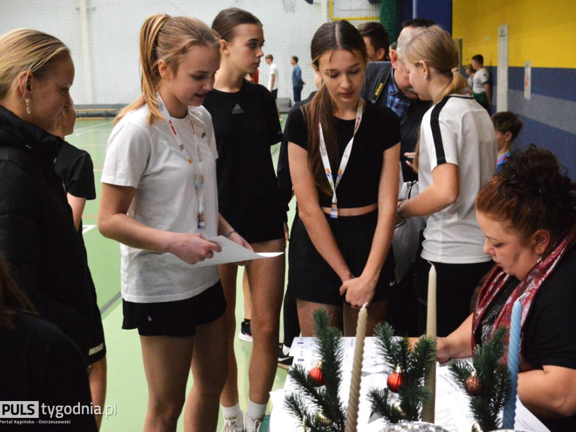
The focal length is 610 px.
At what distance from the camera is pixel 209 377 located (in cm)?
213

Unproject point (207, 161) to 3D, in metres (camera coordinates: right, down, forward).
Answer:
(-0.27, -0.18, 2.05)

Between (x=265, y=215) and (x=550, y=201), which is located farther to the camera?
(x=265, y=215)

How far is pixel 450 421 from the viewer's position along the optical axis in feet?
4.24

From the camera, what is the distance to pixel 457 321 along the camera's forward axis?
7.75 ft

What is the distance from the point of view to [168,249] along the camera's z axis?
1.79 metres

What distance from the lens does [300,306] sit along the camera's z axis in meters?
2.33

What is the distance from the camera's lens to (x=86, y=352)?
5.55 ft

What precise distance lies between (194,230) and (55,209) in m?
0.59

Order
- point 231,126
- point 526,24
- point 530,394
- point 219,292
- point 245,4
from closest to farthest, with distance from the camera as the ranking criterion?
point 530,394 < point 219,292 < point 231,126 < point 526,24 < point 245,4

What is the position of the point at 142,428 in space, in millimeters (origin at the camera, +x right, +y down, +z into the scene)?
(-695, 1018, 2909)

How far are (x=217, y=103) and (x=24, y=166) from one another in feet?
4.05

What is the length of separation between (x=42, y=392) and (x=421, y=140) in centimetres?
187

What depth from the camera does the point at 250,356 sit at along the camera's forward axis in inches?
144

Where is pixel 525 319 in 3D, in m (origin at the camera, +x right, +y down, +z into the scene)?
(0.56, 0.24, 1.43)

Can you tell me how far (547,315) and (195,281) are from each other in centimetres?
106

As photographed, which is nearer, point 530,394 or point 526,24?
point 530,394

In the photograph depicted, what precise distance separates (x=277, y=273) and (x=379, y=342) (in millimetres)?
1768

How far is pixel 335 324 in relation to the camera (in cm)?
226

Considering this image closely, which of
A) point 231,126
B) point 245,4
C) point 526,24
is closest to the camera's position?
point 231,126

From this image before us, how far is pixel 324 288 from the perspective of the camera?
2.26 metres

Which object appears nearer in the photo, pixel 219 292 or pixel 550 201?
pixel 550 201

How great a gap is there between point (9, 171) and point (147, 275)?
0.67 metres
